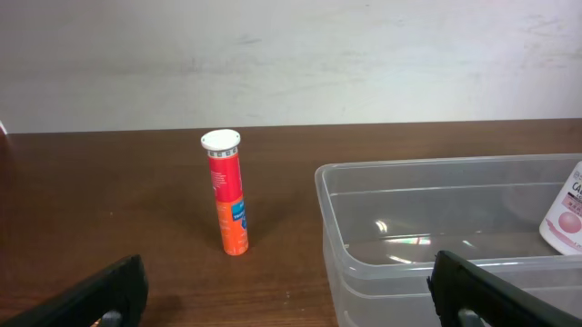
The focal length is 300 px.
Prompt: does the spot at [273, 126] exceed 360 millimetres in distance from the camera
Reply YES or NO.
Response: YES

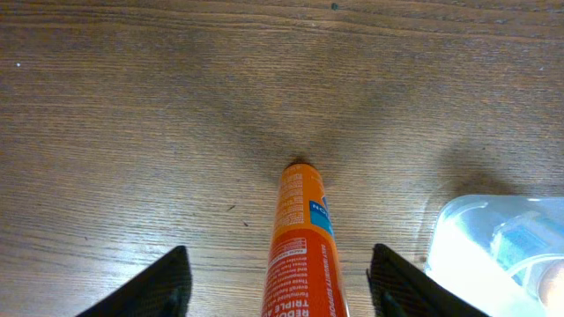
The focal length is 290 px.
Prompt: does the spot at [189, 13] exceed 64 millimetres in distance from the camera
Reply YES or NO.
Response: YES

